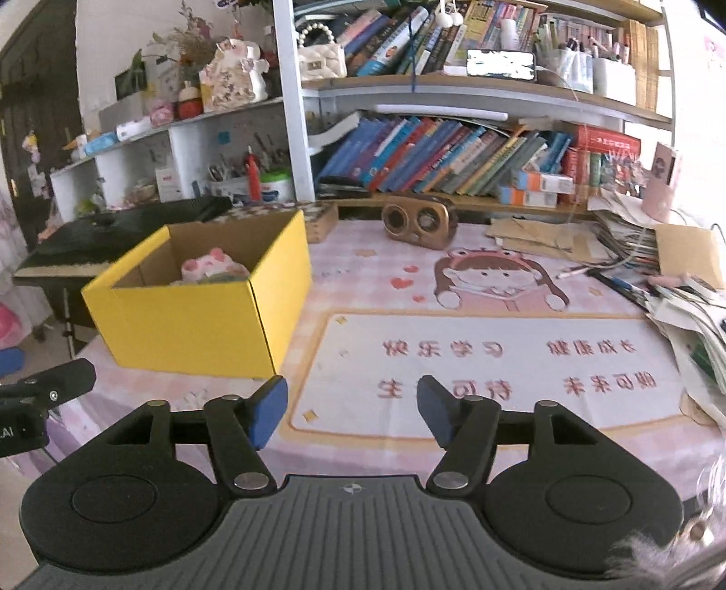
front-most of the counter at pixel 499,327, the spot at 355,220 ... counter at pixel 499,327
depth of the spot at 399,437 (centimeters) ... 27.3
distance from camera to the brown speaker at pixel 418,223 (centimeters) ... 58.2
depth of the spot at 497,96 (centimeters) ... 64.0
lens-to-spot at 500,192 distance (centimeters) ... 69.3
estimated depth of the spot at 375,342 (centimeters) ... 38.7
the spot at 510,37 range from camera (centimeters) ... 50.1
